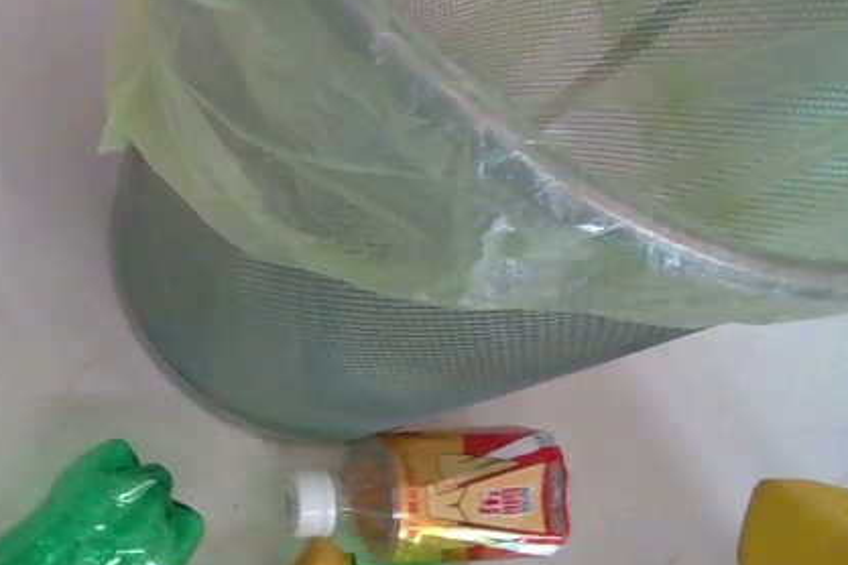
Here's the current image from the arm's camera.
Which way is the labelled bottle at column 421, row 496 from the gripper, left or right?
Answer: Looks like right.
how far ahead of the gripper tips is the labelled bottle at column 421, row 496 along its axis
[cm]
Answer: Around 19.3cm to go.
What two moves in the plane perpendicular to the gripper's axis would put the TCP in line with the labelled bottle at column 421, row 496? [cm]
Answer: Shift 3.1cm right and 18.5cm down.
